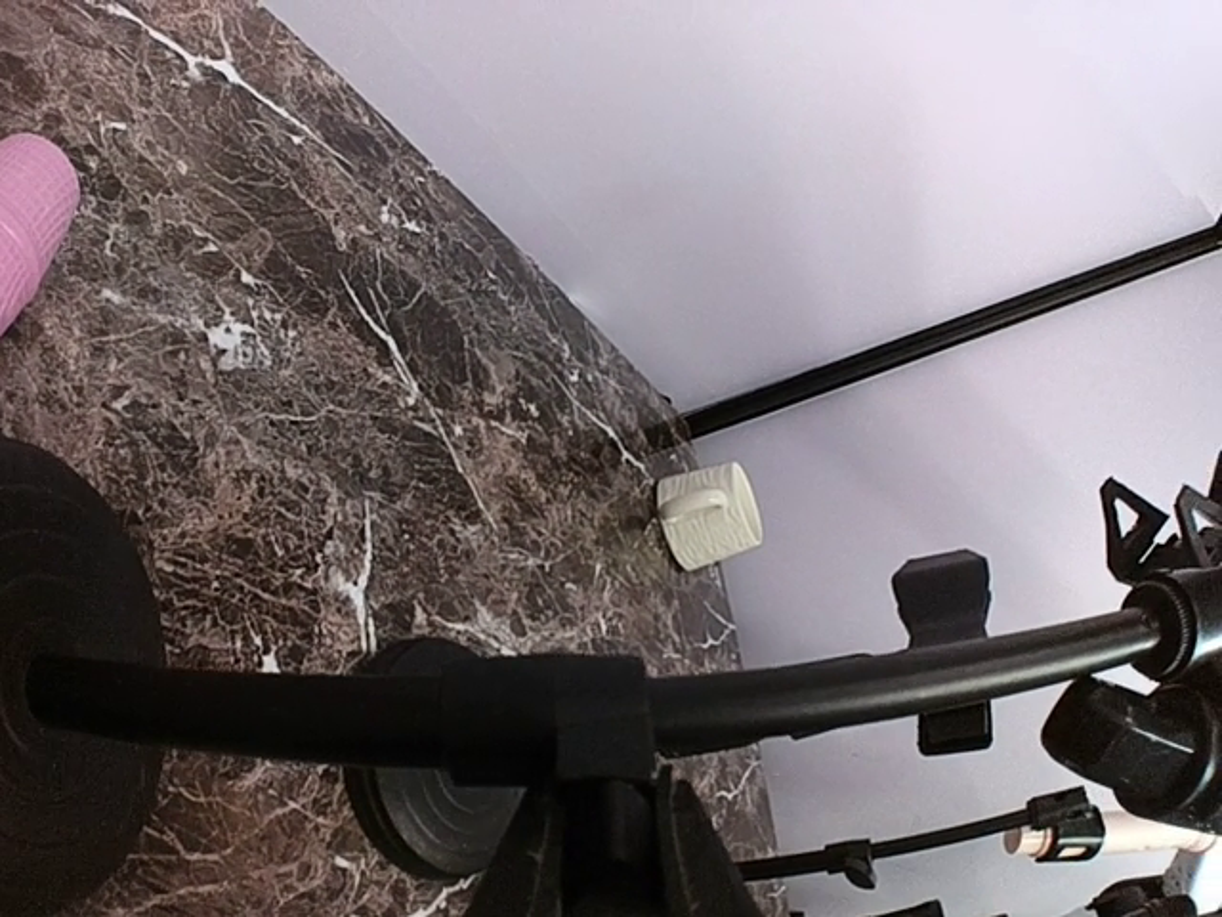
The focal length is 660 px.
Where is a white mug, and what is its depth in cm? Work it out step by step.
Pixel: (707, 507)
Endpoints: (694, 472), (723, 559)
Size in pixels = √((723 - 694)² + (559 - 472)²) = 92 px
True size ≈ 9.3 cm
Depth = focal length × true size / size in pixels = 660 × 9.3 / 92 = 66.7 cm
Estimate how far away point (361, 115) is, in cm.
37.7
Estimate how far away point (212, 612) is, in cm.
19.2
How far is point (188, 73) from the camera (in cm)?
23.7
